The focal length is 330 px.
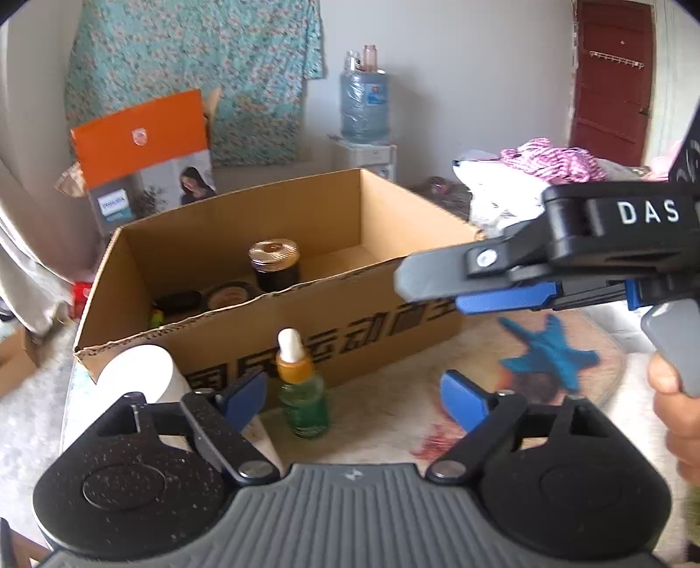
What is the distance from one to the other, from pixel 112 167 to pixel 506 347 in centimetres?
112.5

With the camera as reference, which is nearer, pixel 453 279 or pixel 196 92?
pixel 453 279

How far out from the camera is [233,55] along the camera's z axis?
1217mm

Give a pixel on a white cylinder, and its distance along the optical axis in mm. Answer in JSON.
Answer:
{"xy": [136, 374], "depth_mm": 145}

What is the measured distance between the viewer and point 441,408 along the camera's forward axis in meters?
0.25

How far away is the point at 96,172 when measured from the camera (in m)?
0.73

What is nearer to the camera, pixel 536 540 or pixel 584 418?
pixel 536 540

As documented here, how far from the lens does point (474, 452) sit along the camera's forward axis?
0.07m

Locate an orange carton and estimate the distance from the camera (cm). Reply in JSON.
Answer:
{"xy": [140, 140], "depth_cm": 77.2}

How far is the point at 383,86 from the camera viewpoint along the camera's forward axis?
54.49 inches

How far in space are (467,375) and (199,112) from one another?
103.9 centimetres

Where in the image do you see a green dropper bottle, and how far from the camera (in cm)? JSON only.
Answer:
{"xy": [302, 396], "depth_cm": 20.3}

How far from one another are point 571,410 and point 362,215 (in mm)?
397

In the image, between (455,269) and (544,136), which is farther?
(544,136)

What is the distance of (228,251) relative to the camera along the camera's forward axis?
1.260 feet

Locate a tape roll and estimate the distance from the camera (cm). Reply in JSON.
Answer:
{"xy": [230, 294], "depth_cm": 36.2}

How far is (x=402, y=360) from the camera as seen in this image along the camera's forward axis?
0.30 metres

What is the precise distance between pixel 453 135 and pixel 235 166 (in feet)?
4.61

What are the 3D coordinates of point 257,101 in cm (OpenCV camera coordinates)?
(-49.2, -102.1, 141.4)

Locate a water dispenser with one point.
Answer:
(365, 109)

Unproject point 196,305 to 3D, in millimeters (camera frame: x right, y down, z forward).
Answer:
(-186, 9, 359)

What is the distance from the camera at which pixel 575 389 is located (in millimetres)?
253

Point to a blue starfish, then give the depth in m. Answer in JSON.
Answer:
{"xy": [551, 354], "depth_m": 0.292}
